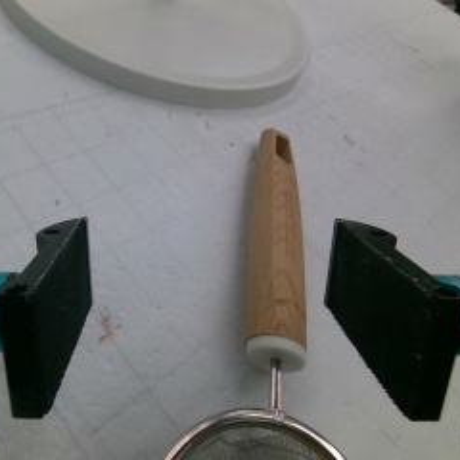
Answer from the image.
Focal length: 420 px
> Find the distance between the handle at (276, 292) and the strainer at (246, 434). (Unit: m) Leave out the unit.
0.045
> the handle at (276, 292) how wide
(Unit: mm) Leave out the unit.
20
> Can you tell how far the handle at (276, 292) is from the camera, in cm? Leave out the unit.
14.0
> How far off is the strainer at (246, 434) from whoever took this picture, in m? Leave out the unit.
0.121
